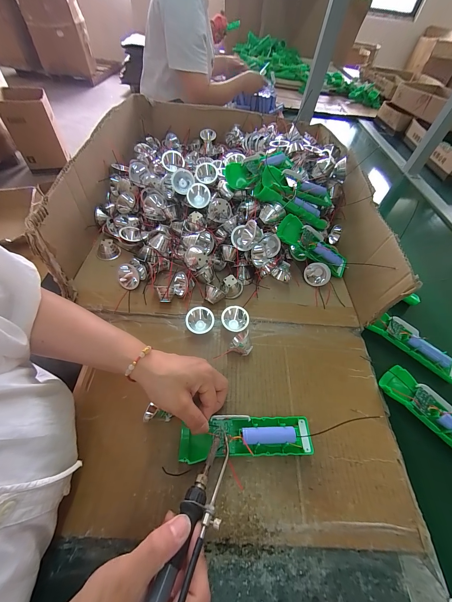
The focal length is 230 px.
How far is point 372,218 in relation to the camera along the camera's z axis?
0.399 metres

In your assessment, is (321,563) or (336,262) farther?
(336,262)

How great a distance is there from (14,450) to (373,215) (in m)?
0.543

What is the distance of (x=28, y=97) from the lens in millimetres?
1041

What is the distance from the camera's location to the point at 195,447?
0.280 meters

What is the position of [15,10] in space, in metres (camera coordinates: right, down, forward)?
(-1.044, -1.437, 1.152)

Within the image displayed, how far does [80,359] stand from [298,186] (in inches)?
17.35

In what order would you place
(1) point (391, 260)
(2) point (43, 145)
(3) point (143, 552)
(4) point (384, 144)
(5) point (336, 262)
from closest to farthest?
1. (3) point (143, 552)
2. (1) point (391, 260)
3. (5) point (336, 262)
4. (4) point (384, 144)
5. (2) point (43, 145)

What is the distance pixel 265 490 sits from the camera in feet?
0.883

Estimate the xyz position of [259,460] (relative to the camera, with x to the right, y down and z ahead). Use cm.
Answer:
(4.1, 19.7, 28.7)

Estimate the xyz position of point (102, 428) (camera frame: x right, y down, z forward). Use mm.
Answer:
(-155, 160, 291)

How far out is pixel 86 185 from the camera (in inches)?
15.44

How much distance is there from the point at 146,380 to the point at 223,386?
10.1 cm

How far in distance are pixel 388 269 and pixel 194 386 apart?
1.073ft

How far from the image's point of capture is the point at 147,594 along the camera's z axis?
0.166 metres

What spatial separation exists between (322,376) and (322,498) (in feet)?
0.479

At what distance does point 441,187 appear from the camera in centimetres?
71.3

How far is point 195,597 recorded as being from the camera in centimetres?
16.8

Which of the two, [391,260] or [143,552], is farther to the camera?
[391,260]

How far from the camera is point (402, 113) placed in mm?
836

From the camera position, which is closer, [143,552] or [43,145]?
[143,552]

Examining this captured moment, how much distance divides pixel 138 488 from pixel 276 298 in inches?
13.01

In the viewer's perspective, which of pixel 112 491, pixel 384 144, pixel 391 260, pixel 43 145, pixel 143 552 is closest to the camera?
pixel 143 552
